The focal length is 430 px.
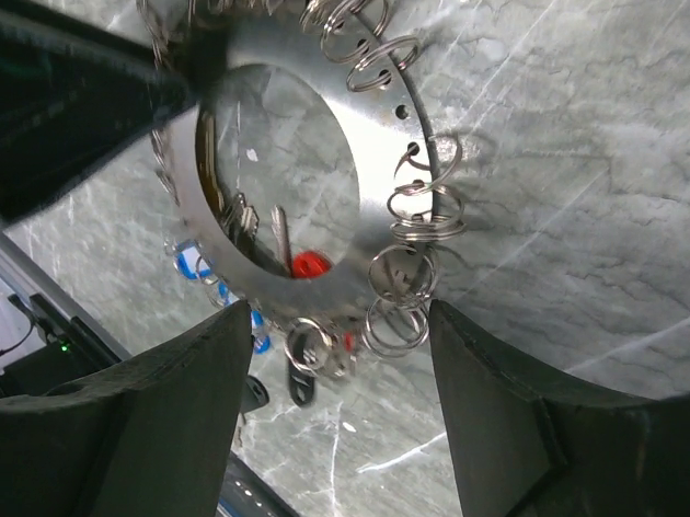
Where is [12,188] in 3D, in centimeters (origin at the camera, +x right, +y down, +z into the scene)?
(-11.0, -2.3, 14.4)

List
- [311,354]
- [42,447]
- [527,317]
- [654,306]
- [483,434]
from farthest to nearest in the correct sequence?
1. [311,354]
2. [527,317]
3. [654,306]
4. [483,434]
5. [42,447]

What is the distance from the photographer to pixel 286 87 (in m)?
0.156

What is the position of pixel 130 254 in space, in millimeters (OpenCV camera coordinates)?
(-150, -3, 303)

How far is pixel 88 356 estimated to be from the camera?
45.2 cm

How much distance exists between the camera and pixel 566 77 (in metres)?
0.101

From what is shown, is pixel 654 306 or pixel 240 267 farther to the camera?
pixel 240 267

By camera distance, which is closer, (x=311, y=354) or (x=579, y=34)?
(x=579, y=34)

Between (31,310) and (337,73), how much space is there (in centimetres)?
52.0

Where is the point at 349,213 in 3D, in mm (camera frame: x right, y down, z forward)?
(2, -17, 162)

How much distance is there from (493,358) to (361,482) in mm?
180

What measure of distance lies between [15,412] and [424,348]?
5.40 inches

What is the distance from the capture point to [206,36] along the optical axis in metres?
0.163

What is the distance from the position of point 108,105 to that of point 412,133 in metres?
0.107

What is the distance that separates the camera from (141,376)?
8.4cm

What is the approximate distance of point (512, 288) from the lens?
5.26 inches

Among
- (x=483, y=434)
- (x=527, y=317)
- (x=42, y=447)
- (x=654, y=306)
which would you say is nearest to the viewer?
(x=42, y=447)

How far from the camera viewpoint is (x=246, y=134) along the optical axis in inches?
7.04

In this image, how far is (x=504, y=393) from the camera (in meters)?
0.074

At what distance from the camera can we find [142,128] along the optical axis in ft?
0.536

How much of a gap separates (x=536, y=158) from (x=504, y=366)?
2.31 inches

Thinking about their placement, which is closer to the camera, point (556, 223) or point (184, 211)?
point (556, 223)
